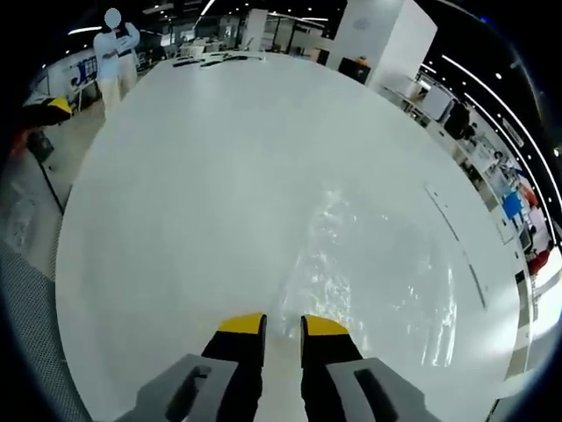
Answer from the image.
Find the depth of pixel <413, 186>. Report lengths in centimeters. Round it. Answer: 27
From the camera's point of view, which is nearer: pixel <257, 252> or pixel <195, 334>? Answer: pixel <195, 334>
how far between pixel <413, 186> and pixel <350, 317>
Report lengths in centimeters. Round it. Answer: 27
